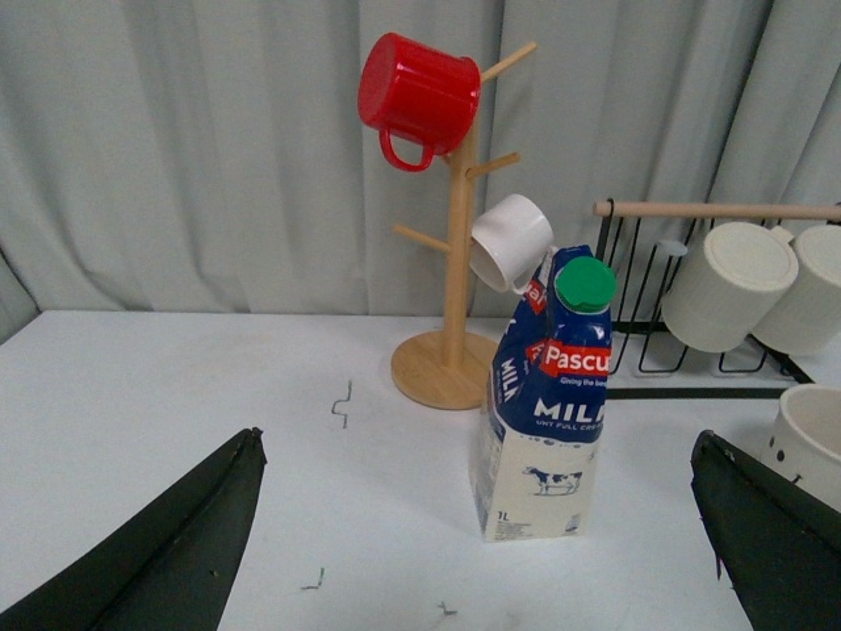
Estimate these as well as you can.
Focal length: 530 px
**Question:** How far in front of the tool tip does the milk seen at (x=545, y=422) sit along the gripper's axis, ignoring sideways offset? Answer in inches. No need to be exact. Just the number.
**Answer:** 6

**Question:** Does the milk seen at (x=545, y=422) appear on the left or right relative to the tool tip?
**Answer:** right

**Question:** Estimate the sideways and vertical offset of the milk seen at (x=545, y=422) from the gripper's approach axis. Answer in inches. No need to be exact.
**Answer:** right by 2, down by 5

